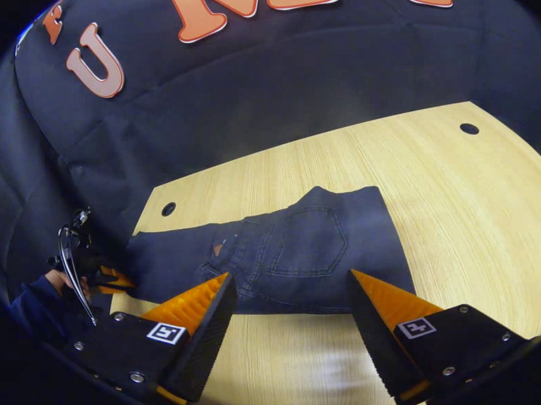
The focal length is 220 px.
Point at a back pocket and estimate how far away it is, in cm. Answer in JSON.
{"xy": [307, 246], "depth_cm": 28.3}
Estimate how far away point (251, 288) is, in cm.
26.6
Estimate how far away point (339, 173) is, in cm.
44.3
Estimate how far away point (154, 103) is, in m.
0.487
